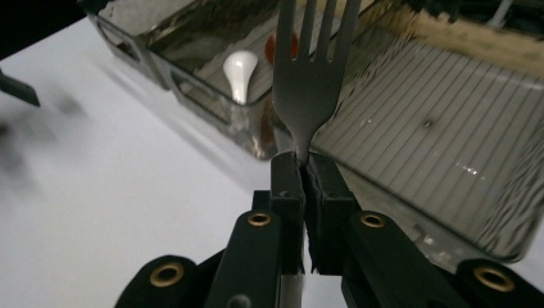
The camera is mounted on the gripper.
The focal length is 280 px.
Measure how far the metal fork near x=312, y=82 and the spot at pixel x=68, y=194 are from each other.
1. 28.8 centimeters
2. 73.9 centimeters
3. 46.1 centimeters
1. 28.8 centimeters
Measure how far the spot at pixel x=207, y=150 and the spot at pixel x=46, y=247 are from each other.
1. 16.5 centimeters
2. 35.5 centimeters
1. 16.5 centimeters
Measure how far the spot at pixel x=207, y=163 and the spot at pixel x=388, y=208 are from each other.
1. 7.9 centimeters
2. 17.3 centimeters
2. 17.3 centimeters
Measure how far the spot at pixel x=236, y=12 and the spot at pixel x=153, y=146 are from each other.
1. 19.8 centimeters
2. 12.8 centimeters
1. 19.8 centimeters
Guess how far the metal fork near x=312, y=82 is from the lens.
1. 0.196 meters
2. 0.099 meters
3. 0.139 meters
2. 0.099 meters
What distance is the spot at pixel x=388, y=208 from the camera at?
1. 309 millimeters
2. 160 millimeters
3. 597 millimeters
2. 160 millimeters
